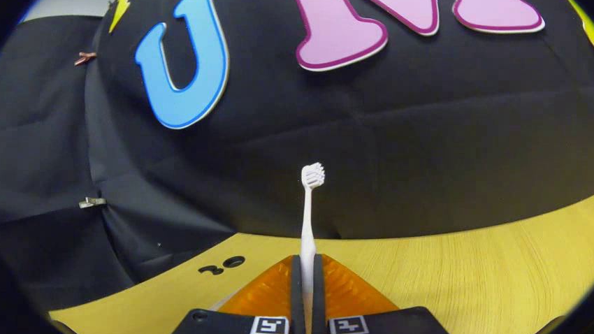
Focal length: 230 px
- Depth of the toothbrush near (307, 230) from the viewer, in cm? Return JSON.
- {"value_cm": 16}
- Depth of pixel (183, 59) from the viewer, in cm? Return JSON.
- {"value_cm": 35}
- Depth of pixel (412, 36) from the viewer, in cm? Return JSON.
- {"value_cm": 20}
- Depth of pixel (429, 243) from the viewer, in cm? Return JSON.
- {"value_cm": 30}
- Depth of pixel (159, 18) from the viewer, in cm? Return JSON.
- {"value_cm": 33}
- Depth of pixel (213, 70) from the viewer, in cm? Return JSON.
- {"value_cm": 34}
